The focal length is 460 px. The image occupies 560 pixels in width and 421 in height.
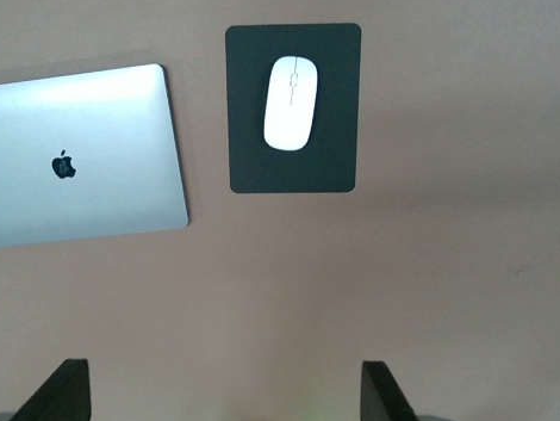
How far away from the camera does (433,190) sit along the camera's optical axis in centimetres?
62.1

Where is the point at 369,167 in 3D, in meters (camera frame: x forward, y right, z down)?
(0.610, 0.116, -0.056)

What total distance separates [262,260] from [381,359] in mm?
238

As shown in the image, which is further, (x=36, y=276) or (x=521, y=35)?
(x=36, y=276)

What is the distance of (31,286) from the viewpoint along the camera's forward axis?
0.643 meters

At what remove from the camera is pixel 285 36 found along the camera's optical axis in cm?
55.8

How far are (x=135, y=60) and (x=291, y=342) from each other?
44.4cm

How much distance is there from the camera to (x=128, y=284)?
646 mm

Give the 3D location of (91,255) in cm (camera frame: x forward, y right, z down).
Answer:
(63.2, -26.5, 6.3)

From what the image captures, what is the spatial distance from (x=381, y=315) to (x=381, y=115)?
28.4 centimetres

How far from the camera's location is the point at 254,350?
2.241 ft

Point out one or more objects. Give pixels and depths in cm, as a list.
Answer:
- shut silver laptop (60, 153): 58.2 cm
- white mouse (290, 101): 55.5 cm

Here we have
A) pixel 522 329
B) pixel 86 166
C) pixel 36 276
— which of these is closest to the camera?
pixel 86 166

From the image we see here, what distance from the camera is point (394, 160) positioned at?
60.8cm

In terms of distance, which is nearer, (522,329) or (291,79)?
(291,79)

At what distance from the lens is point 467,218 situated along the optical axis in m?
0.634

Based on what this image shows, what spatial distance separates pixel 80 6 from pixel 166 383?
0.538m

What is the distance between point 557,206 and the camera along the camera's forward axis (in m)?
0.633
